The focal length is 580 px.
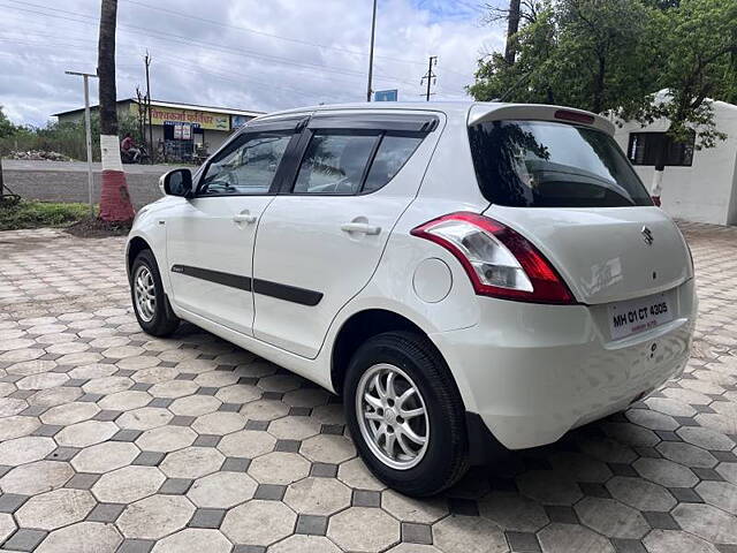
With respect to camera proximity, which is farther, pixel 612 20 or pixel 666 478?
pixel 612 20

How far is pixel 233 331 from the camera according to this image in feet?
11.4

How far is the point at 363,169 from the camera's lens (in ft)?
9.05

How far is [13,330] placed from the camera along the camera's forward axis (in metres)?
4.70

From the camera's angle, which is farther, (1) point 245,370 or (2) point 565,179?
(1) point 245,370

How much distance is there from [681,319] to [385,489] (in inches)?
60.9

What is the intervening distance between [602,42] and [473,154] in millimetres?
11272

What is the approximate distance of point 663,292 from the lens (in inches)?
99.6

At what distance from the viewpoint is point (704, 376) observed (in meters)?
4.12

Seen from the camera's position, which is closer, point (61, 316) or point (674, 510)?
point (674, 510)

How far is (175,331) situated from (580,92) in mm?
10868

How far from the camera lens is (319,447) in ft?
9.54

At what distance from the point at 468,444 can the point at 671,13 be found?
1457 centimetres

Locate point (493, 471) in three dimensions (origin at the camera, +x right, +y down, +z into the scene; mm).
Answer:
(590, 922, 2734)

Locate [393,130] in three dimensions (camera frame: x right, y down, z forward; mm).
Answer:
(115, -677, 2691)

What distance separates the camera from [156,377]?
12.3ft

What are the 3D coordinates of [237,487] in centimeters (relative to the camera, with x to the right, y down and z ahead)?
(-57, 92, 252)

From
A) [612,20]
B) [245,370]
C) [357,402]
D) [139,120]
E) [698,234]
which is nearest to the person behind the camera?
[357,402]

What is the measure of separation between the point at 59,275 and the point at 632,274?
653 cm

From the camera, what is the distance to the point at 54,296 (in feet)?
19.2

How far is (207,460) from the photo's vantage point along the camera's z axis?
8.98 ft

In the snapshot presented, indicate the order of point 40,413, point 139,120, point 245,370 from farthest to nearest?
point 139,120
point 245,370
point 40,413

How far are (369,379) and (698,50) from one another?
42.5 feet
